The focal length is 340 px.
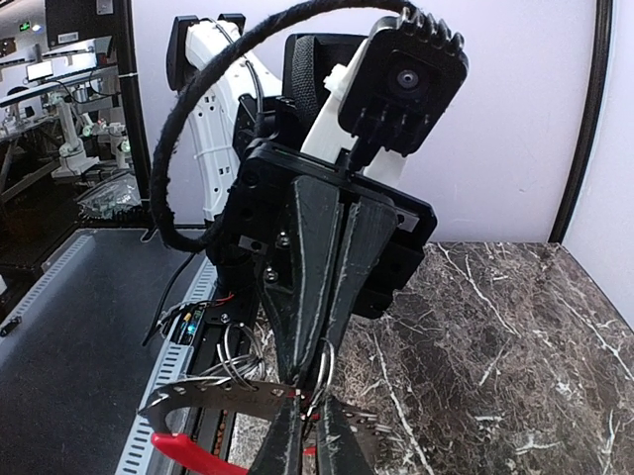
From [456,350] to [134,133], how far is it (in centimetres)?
71.9

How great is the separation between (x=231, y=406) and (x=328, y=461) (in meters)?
0.061

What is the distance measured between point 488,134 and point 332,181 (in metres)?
0.641

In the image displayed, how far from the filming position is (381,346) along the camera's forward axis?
463 millimetres

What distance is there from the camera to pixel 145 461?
29.9cm

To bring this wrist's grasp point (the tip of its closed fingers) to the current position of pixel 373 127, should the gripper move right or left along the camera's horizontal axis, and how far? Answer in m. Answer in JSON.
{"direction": "right", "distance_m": 0.025}

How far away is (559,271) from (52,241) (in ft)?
3.921

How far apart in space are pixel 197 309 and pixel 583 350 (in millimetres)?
648

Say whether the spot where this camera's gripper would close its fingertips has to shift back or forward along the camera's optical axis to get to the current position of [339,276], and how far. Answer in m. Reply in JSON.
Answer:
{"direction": "forward", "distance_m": 0.025}

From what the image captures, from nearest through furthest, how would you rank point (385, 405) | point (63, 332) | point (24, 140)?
point (385, 405) < point (63, 332) < point (24, 140)

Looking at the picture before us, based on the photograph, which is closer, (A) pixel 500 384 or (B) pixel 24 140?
(A) pixel 500 384

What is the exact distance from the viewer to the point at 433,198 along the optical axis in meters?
0.706

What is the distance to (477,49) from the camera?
53.6cm

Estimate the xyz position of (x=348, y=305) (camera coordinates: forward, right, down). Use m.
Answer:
(0.113, 0.014, 0.023)

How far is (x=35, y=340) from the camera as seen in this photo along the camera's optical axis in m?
0.428

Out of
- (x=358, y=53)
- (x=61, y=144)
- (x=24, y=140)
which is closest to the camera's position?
(x=358, y=53)

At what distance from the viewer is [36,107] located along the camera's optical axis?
8.767 ft

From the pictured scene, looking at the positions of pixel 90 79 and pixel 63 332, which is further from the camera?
pixel 90 79

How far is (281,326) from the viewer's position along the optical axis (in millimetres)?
130

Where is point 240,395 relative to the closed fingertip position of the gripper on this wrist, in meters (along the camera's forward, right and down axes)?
(0.014, -0.024, 0.002)

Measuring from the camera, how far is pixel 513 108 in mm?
591

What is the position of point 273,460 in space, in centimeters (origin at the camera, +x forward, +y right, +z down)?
(6.1, -0.7, 4.7)

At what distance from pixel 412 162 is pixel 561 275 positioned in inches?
16.13

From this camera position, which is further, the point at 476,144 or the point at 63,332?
the point at 476,144

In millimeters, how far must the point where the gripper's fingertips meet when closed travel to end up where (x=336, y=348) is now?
22

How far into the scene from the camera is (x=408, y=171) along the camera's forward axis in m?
0.677

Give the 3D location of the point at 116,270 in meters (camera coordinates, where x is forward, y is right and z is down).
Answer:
(0.604, -0.381, 0.064)
